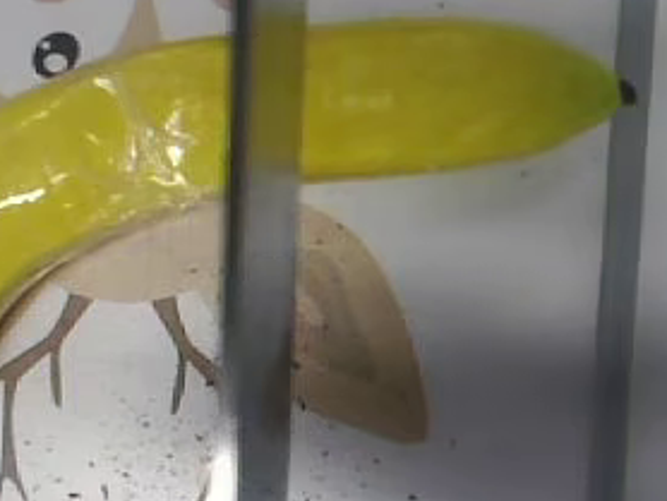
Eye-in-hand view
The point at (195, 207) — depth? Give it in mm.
266 mm
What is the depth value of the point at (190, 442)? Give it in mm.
263 mm
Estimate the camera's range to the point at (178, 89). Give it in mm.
235 mm
